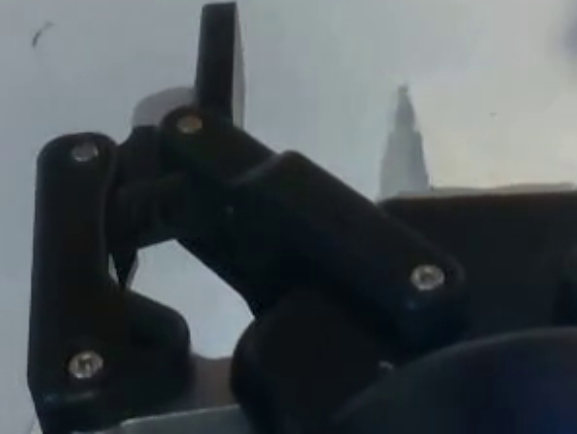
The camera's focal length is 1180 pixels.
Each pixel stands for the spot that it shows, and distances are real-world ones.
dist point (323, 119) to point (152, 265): 13.3 centimeters.
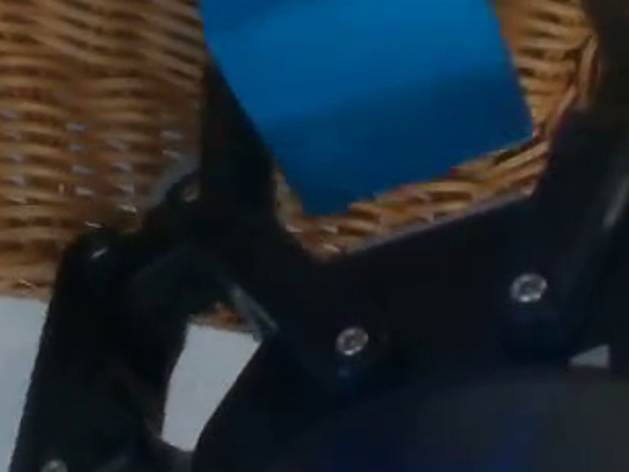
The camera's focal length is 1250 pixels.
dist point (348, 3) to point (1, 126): 11.2 centimeters.
